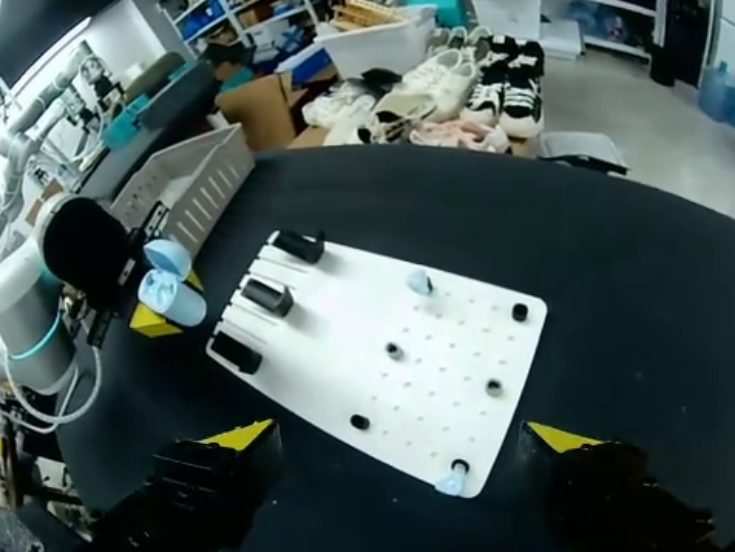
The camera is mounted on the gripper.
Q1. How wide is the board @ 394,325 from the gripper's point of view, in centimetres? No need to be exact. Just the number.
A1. 16

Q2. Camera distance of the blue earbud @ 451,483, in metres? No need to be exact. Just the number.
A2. 0.17

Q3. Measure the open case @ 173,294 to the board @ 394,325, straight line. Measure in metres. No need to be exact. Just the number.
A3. 0.17

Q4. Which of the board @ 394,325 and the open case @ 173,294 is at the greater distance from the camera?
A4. board

